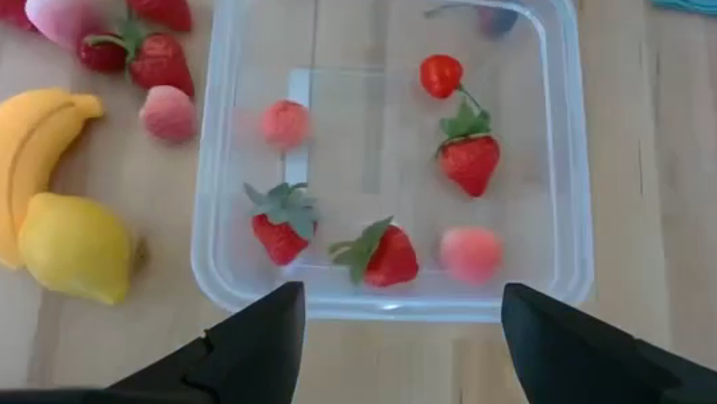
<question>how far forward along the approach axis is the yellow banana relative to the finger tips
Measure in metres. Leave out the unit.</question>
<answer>0.107</answer>
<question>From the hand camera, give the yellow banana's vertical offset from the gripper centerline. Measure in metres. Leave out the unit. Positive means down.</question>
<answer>-0.010</answer>
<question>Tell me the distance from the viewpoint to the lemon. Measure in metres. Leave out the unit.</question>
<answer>0.201</answer>
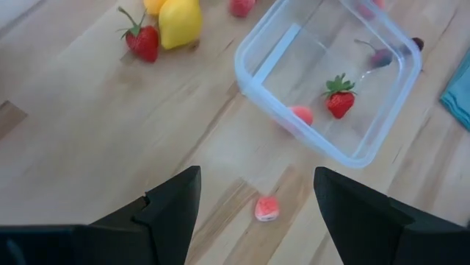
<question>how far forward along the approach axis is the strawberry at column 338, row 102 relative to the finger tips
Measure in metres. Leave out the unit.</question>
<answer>0.181</answer>
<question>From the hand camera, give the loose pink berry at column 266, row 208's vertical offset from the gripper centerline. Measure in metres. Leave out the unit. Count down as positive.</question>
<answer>0.104</answer>
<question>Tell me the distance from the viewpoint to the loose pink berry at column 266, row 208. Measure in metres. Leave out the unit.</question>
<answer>0.251</answer>
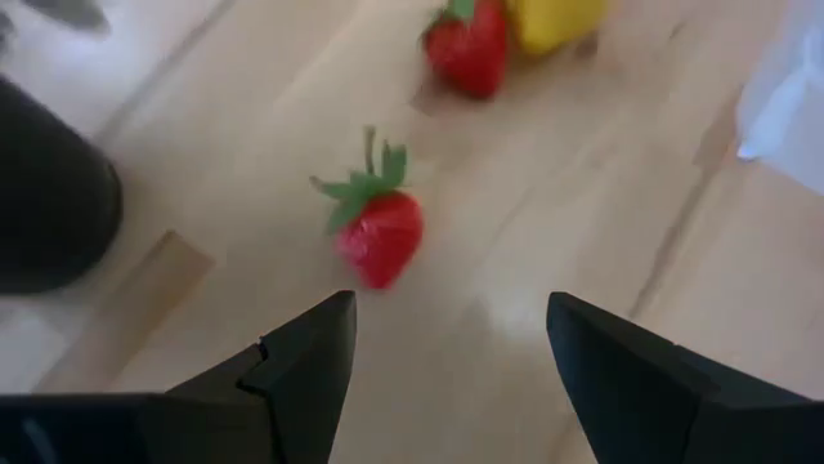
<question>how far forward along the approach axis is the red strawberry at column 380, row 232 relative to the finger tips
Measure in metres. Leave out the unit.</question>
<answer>0.032</answer>
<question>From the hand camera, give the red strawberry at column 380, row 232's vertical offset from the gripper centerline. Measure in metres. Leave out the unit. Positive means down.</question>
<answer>-0.010</answer>
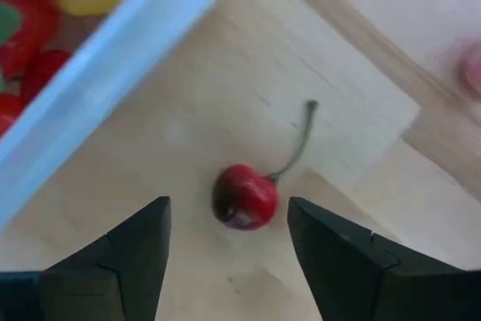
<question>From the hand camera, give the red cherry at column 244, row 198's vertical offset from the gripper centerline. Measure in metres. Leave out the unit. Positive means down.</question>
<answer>-0.011</answer>
